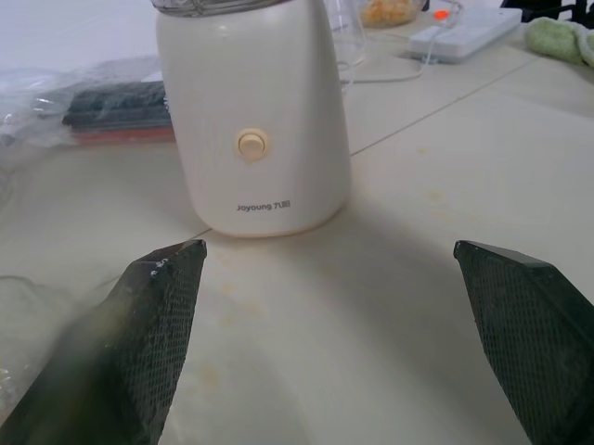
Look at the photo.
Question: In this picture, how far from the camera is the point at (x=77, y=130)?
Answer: Roughly 45.7 centimeters.

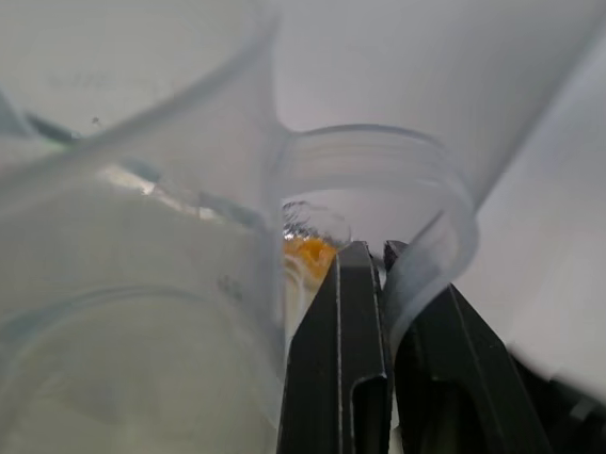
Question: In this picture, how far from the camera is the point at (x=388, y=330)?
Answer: Roughly 6.9 centimeters.

